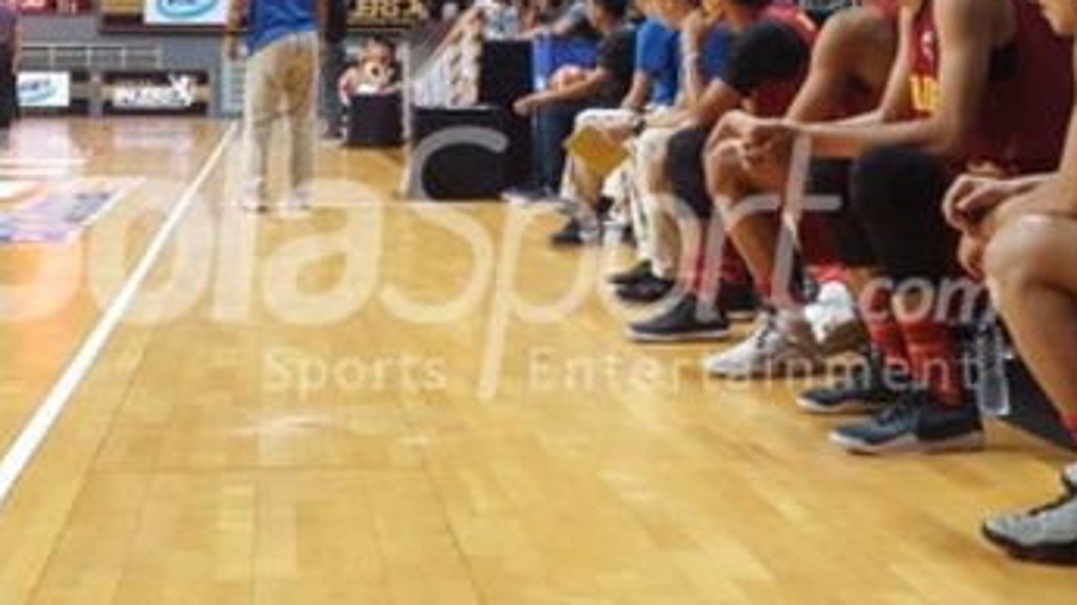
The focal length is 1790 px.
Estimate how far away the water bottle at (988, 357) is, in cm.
413.1
